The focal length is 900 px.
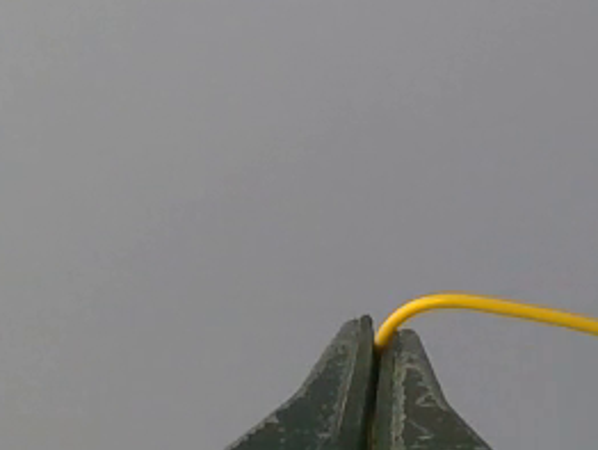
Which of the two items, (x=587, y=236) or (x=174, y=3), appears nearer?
(x=174, y=3)

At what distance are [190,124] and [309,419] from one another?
0.523 metres

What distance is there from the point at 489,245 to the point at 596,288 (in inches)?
3.94

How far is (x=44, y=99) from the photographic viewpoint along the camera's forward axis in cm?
59.2

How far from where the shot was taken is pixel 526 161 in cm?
65.9

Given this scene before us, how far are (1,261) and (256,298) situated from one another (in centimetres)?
16.6

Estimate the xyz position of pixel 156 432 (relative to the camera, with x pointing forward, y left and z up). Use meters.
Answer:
(0.635, 0.097, -0.144)

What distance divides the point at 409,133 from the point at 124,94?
7.73 inches

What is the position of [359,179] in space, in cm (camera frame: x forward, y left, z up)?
(63.8, -4.4, 3.2)

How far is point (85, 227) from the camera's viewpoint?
0.608 meters

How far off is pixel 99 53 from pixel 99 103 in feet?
0.104

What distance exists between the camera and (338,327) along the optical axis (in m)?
0.649

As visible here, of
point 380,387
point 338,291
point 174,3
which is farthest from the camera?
point 338,291

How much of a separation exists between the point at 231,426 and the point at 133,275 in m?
0.128

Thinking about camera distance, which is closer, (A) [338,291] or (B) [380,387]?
(B) [380,387]

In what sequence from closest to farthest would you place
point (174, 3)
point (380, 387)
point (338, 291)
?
1. point (380, 387)
2. point (174, 3)
3. point (338, 291)

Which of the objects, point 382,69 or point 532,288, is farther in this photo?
point 532,288

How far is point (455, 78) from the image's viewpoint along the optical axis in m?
0.641

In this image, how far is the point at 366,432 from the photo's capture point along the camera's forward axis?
0.337 ft

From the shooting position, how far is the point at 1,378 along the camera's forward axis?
611mm

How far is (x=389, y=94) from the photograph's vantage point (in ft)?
2.080

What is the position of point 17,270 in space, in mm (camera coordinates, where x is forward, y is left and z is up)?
(604, 179, -30)

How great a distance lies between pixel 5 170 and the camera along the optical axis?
59.4cm
